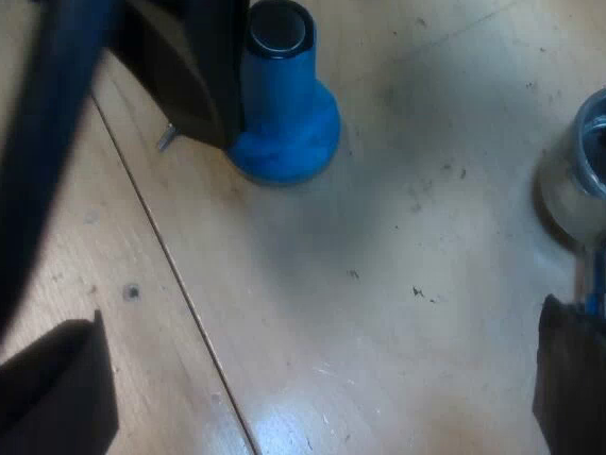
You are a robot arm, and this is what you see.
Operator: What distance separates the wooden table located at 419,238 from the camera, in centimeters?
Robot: 25.8cm.
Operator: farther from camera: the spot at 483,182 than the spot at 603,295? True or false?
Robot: True.
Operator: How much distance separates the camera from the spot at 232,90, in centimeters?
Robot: 17.4cm.
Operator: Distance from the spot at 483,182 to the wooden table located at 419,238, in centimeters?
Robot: 3.8cm.
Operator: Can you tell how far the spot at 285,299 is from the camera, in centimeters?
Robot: 24.7cm.
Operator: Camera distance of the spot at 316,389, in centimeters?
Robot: 23.5cm.
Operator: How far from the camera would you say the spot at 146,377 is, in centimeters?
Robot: 23.4cm.
